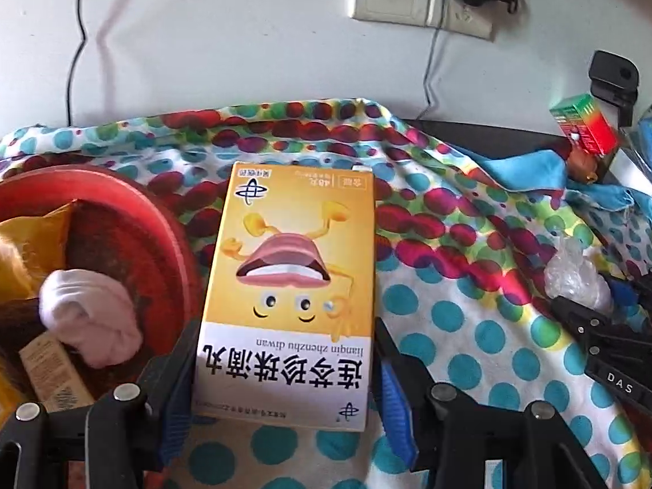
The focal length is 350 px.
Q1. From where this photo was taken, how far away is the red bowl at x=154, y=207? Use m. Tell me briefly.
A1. The z-distance from the camera to the red bowl at x=154, y=207 is 0.227 meters.

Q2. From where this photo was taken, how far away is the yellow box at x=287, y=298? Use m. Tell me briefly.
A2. The z-distance from the camera to the yellow box at x=287, y=298 is 0.096 meters.

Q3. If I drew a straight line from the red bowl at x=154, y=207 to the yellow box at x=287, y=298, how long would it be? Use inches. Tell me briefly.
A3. Straight-line distance, the red bowl at x=154, y=207 to the yellow box at x=287, y=298: 6.4 inches.

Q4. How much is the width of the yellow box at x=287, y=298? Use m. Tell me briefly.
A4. The span of the yellow box at x=287, y=298 from edge to edge is 0.048 meters.

